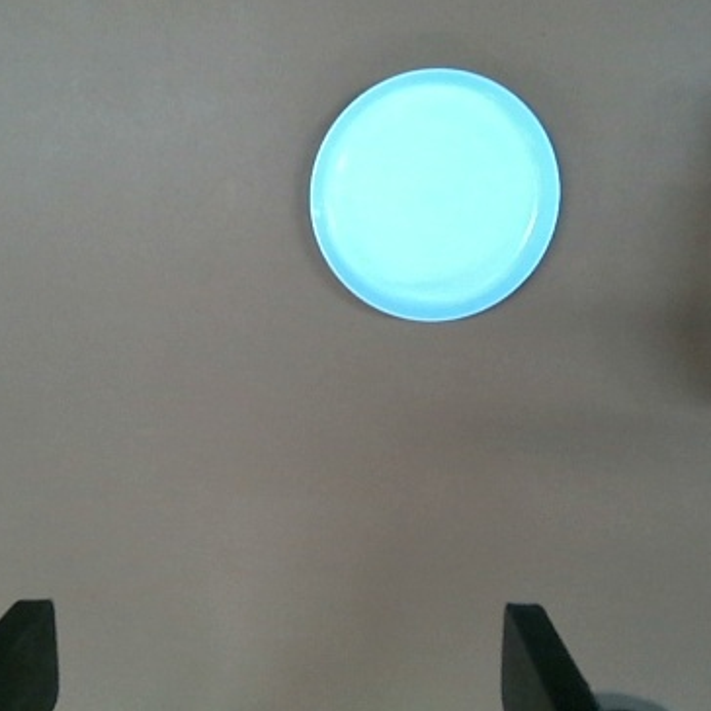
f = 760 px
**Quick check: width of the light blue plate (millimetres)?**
Maybe 186 millimetres.

